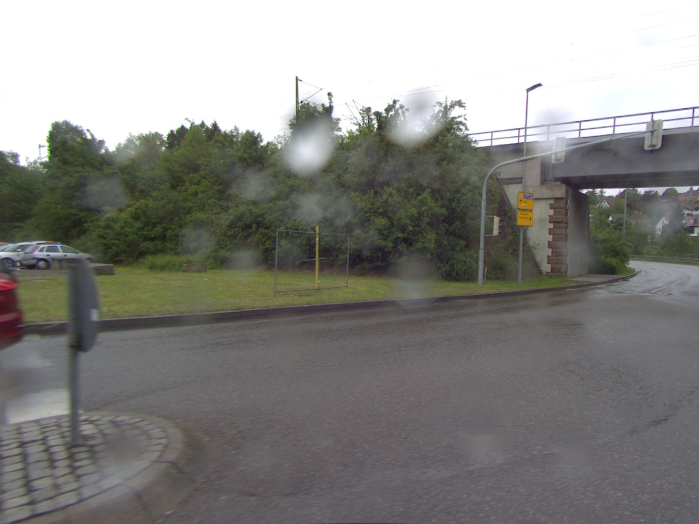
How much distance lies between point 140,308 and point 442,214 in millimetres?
16794

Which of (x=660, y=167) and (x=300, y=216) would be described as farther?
(x=660, y=167)

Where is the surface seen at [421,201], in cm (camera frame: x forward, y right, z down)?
(2090, 351, -286)

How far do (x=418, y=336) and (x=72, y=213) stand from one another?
1276 inches

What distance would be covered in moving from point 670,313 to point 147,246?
26447 millimetres

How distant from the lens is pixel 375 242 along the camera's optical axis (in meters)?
20.4

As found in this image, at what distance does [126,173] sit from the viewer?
1378 inches

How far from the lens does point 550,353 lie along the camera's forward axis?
22.5ft

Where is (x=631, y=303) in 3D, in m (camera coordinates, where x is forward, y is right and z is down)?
(14.82, 9.97, 1.40)

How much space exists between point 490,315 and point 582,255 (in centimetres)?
2733

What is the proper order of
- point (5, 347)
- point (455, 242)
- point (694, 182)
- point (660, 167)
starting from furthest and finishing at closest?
point (694, 182), point (660, 167), point (455, 242), point (5, 347)

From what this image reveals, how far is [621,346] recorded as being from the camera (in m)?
7.57

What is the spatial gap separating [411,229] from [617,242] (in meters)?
31.0

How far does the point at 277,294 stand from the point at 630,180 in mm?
28590

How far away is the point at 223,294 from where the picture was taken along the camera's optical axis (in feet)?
40.3

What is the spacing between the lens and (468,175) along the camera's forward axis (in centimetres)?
2519

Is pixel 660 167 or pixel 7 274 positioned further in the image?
pixel 660 167

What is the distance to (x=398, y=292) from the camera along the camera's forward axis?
14478 mm

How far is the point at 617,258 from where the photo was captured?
134ft

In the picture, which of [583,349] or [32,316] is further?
[583,349]

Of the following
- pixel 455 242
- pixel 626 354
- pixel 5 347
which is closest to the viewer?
pixel 5 347

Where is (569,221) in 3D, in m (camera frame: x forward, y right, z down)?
(30.08, 15.71, -2.76)

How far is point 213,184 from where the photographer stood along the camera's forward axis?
27823 millimetres
